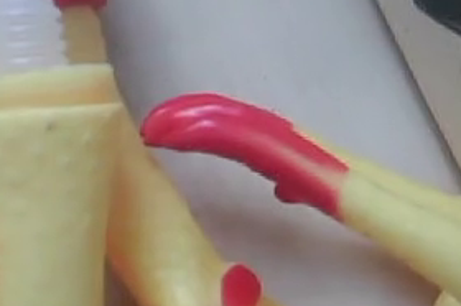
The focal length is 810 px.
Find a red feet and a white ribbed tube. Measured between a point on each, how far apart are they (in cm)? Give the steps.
Red feet: at (216, 124), depth ≈ 17.3 cm
White ribbed tube: at (25, 33), depth ≈ 18.0 cm
Difference across the image ≈ 4.7 cm
Depth difference = 18.0 - 17.3 = 0.7 cm
Distance = √(difference across the image² + depth difference²) = √(4.7² + 0.7²) = 4.8 cm
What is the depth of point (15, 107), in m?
0.173
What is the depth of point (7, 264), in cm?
18.4
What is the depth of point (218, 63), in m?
0.262
